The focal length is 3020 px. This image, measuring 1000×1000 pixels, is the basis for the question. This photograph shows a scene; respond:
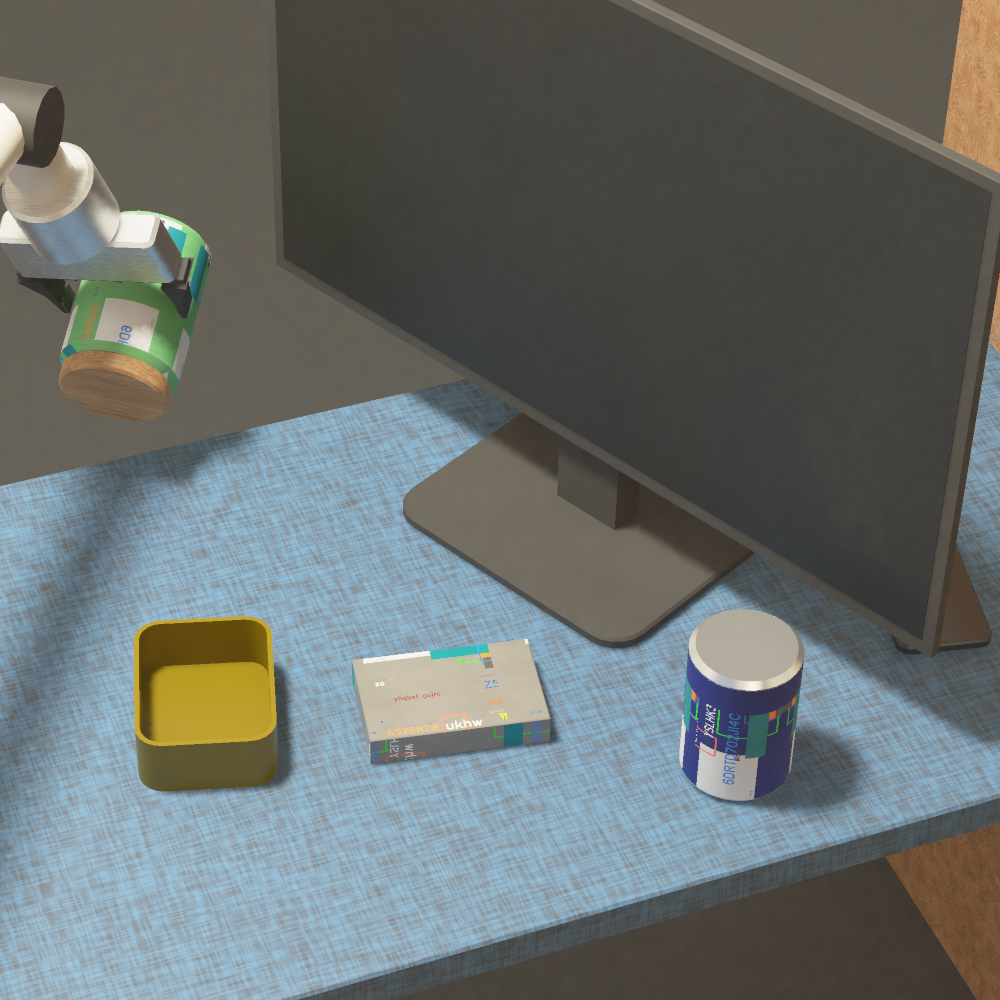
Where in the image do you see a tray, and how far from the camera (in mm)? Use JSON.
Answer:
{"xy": [205, 704], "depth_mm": 2031}

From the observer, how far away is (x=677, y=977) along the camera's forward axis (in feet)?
8.778

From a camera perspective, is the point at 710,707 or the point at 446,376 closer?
the point at 710,707

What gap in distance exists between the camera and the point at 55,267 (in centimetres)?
210.4

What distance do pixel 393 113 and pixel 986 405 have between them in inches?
20.63

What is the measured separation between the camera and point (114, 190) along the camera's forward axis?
354.3 centimetres

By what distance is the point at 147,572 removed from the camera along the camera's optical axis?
83.90 inches

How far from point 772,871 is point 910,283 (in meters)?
0.399

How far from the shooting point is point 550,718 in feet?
6.564

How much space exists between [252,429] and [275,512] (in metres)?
0.095

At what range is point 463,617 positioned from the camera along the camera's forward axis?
6.899ft

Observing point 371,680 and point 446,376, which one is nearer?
point 371,680

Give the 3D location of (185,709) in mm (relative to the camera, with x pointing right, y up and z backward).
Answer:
(-211, -140, -2027)

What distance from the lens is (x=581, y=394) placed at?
2.091 m

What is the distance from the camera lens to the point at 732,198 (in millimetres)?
1885

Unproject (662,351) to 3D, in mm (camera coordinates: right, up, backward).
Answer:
(108, 99, -2006)

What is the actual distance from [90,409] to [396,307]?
0.232 metres

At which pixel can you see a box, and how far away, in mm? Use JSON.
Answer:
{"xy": [450, 701], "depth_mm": 2010}

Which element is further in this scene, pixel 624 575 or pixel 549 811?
pixel 624 575
